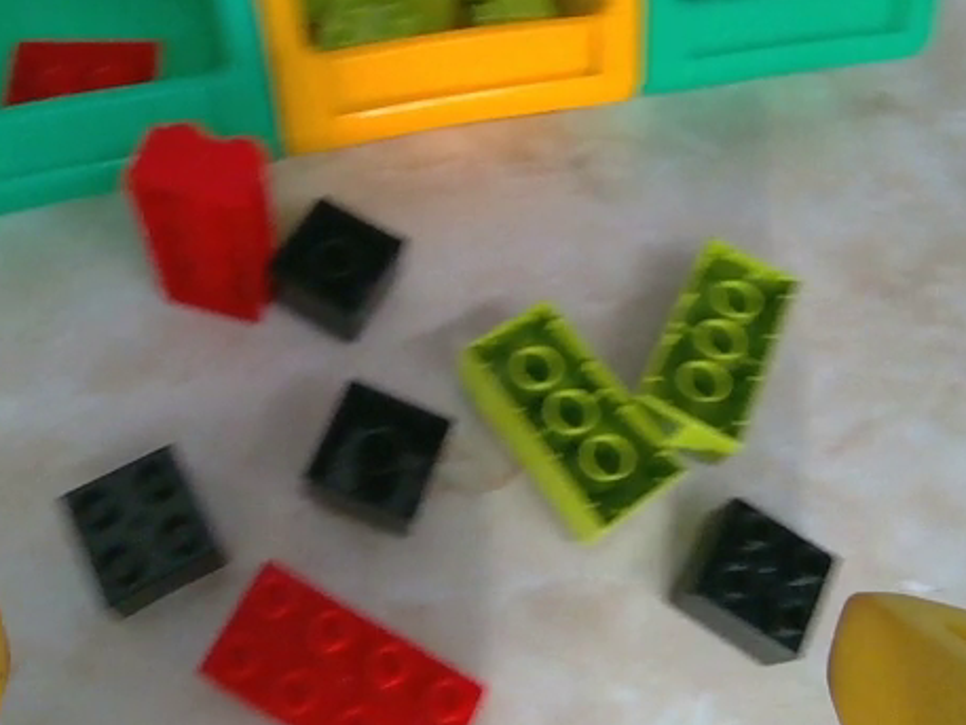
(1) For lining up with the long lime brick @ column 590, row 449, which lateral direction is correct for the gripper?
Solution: Right
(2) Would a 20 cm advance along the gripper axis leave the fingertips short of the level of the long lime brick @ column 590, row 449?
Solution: No
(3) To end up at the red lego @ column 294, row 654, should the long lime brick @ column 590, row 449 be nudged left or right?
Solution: Left
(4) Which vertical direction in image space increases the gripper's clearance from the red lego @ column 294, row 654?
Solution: Up
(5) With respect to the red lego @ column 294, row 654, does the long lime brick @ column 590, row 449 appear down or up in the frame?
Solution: Up
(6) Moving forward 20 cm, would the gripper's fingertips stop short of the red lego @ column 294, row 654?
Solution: No
